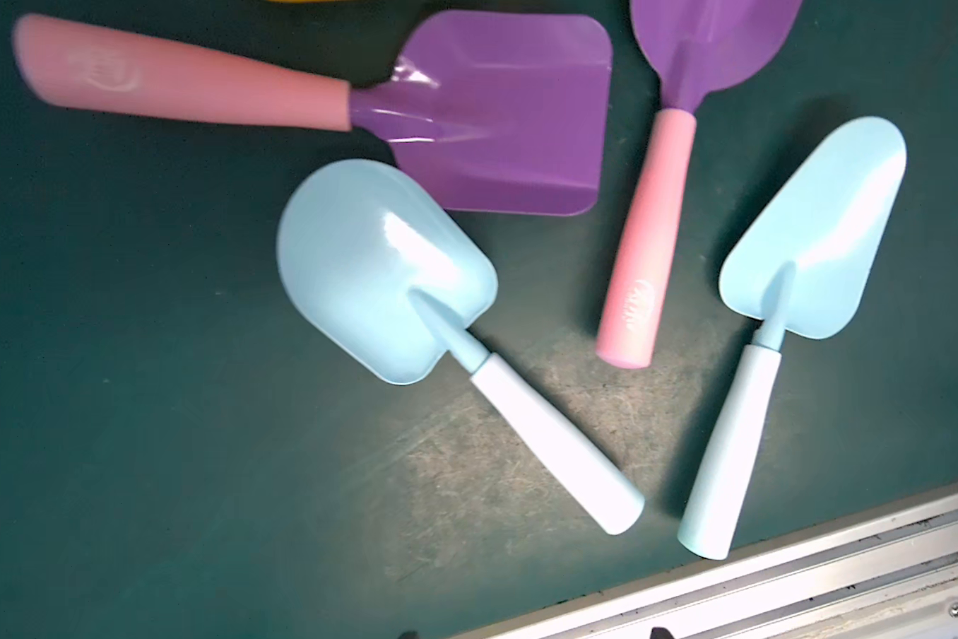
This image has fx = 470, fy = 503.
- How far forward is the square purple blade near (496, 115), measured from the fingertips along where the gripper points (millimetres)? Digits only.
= 154
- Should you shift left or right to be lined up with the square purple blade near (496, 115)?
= left
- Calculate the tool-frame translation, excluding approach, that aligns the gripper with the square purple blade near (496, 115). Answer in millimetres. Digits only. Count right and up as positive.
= -17, 82
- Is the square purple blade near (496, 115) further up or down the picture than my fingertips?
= up
